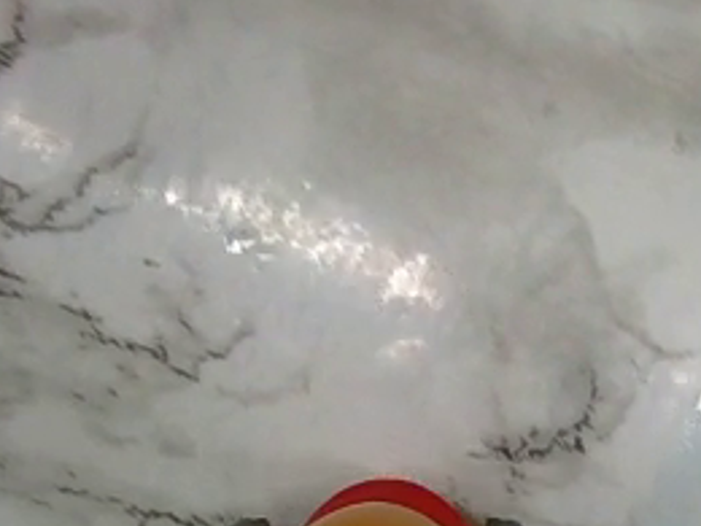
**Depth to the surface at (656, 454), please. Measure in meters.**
0.152 m

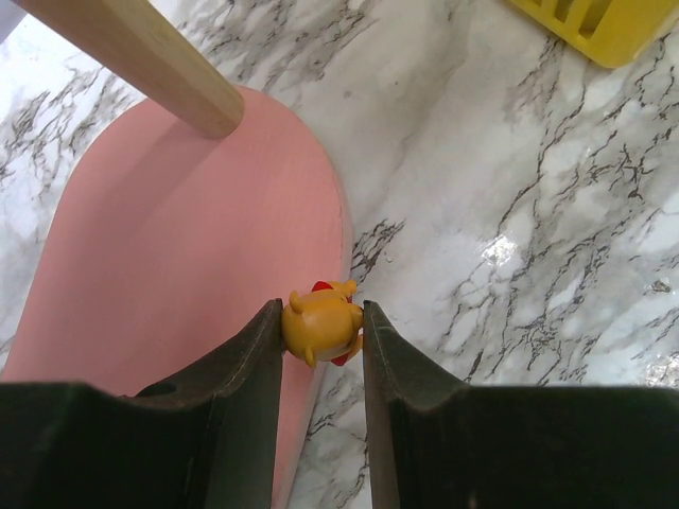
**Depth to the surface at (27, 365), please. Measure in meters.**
0.232 m

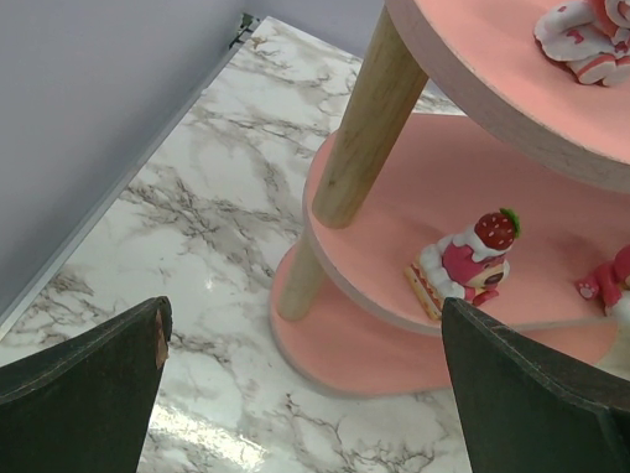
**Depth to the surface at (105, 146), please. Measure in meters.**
0.516 m

